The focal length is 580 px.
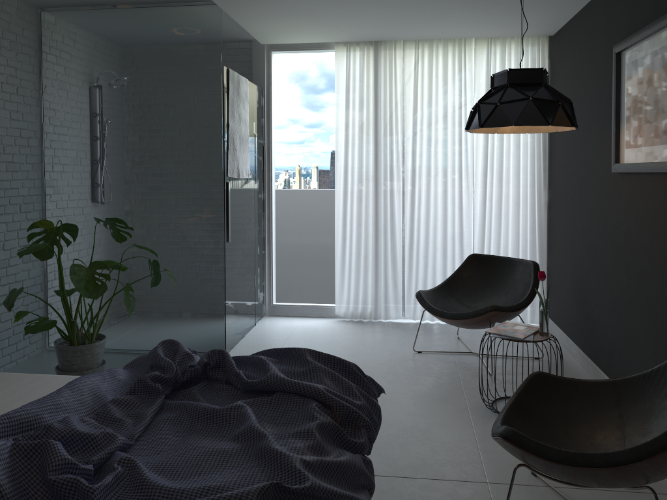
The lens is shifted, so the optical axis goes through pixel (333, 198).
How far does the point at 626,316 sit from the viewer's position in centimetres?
319

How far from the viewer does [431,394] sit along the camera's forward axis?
11.3 ft

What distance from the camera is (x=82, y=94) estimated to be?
4239mm

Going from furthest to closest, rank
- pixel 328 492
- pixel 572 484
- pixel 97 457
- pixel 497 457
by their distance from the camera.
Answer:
pixel 497 457
pixel 572 484
pixel 97 457
pixel 328 492

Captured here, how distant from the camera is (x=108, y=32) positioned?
419 cm

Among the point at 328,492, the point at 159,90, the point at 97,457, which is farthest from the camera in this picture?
the point at 159,90

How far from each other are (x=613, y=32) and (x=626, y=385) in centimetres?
208

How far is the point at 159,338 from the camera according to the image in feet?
13.9

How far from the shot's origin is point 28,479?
149cm

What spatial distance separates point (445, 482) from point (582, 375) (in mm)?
1747

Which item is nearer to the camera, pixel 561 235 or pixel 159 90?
pixel 159 90

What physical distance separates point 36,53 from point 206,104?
1334 millimetres

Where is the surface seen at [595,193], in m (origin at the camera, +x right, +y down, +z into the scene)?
(1.69, -0.04, 3.71)

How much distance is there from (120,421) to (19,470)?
400mm

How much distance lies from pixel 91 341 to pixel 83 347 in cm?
15

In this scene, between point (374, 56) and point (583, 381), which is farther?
point (374, 56)

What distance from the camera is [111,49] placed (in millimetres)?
4195

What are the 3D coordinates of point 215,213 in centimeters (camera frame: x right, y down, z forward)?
(-85, 11, 415)

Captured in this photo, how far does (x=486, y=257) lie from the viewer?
14.9 ft

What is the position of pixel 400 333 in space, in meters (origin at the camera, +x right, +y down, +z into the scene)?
(0.55, 1.12, 4.78)

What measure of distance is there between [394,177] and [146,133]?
84.3 inches

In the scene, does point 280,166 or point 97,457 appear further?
point 280,166

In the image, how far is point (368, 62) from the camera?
5074mm
